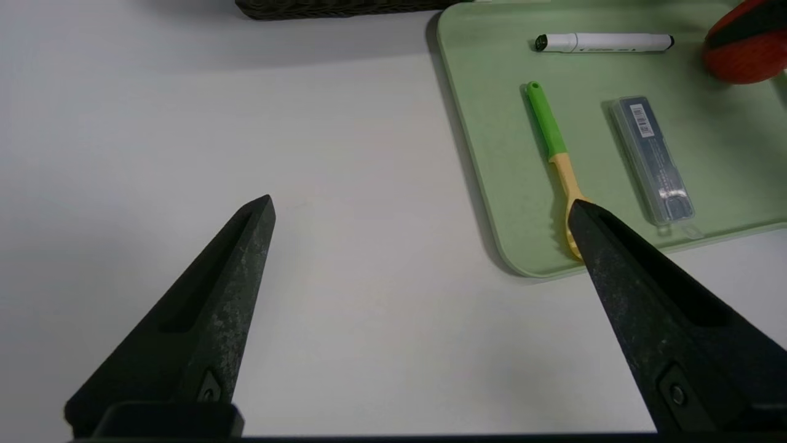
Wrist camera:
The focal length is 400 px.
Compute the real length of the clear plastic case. about 4.8in
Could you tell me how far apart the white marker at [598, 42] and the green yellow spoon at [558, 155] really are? about 5.5in
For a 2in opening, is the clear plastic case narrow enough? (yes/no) yes
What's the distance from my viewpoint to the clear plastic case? about 13.7in
